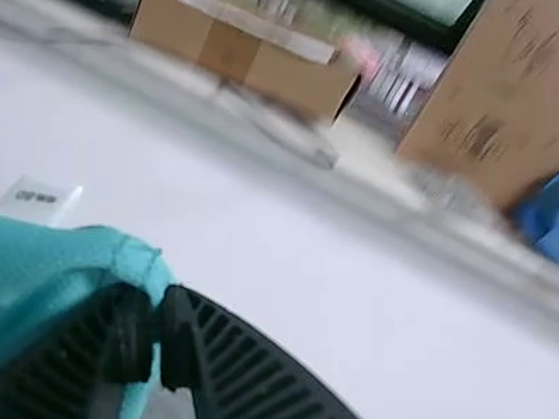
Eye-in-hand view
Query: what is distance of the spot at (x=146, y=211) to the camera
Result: I'd estimate 58.0cm.
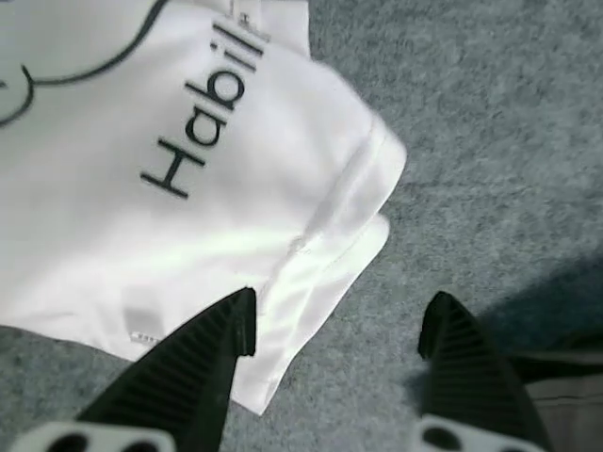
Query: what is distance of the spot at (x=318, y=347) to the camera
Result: I'd estimate 20.6cm.
